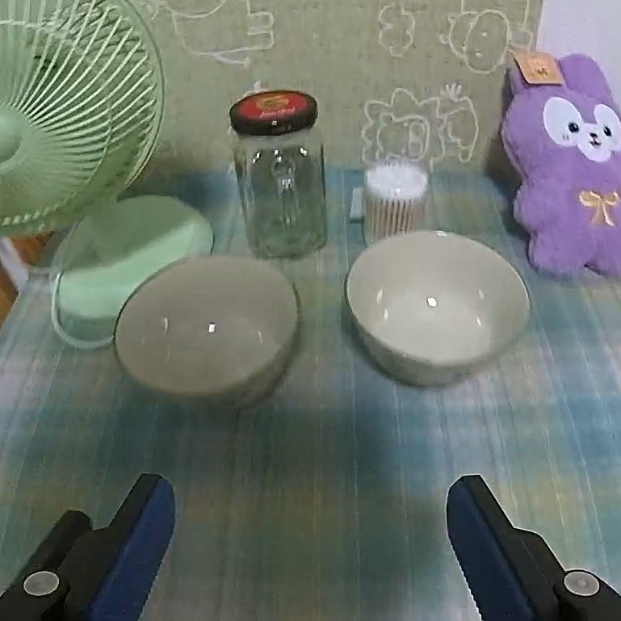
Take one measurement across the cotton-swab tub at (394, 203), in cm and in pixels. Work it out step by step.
Real size ≈ 5.4 cm
Edge pixels: (363, 203), (426, 200)
Size in the image = √((426 - 363)² + (203 - 200)²) = 63 px
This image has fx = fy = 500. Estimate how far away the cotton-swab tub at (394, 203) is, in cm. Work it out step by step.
Depth = focal length · real size / size in the image = 500 · 5.4 / 63 = 42.9 cm
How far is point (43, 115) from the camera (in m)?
0.236
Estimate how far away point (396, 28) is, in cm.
39.2
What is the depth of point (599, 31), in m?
0.358
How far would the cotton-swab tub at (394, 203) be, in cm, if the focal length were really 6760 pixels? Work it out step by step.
Depth = focal length · real size / size in the image = 6760 · 5.4 / 63 = 579.4 cm
